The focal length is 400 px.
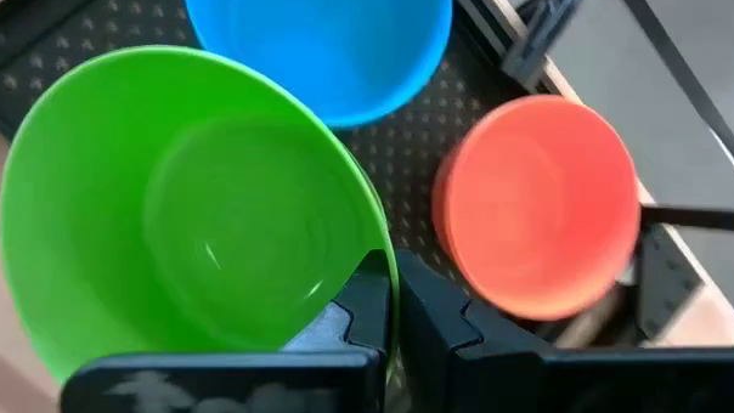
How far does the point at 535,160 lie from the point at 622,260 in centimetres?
7.6

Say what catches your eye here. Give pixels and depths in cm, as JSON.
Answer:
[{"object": "blue bowl", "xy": [320, 43], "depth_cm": 22.1}, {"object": "orange bowl", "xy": [536, 205], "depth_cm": 25.6}]

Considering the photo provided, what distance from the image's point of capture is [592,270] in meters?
0.22

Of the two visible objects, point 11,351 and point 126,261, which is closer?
point 126,261

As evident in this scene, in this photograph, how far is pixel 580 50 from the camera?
126.7 centimetres

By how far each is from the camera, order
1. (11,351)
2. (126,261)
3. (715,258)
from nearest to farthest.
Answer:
(126,261) → (11,351) → (715,258)

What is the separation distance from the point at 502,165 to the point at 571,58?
1.24 metres

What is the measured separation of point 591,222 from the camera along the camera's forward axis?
0.776 ft

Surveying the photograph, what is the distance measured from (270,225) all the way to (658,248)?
26.9cm

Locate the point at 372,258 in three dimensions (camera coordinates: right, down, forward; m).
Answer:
(0.001, 0.013, 0.099)

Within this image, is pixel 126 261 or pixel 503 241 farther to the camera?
pixel 503 241

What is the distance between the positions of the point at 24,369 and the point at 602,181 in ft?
1.10

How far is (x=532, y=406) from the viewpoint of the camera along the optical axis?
0.04 meters

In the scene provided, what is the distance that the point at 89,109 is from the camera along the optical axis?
10.8 cm

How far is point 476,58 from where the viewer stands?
0.26 meters

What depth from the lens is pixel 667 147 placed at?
136.8cm

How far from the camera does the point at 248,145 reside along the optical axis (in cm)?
13.3

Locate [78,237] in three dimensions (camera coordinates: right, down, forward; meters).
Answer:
(-0.094, 0.010, 0.126)
